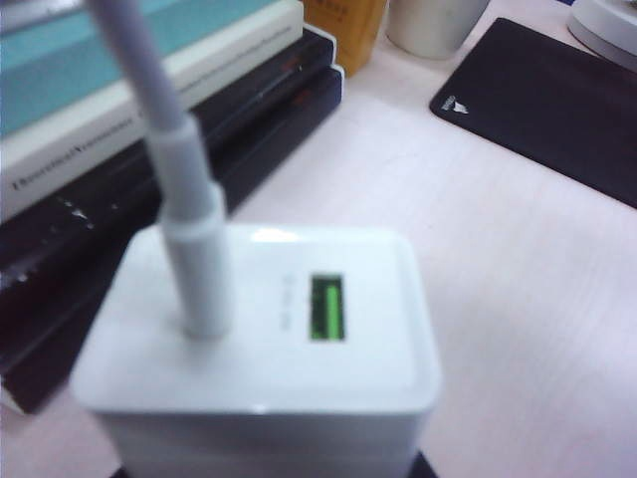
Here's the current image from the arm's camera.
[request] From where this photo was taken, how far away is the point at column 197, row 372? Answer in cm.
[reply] 5.7 centimeters.
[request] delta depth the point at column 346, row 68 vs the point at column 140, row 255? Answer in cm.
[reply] 31.1 centimeters.
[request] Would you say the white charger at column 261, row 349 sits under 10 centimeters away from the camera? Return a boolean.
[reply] True
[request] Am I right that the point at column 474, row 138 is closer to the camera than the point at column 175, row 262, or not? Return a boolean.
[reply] False
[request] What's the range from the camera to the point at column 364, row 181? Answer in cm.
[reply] 29.5 centimeters.
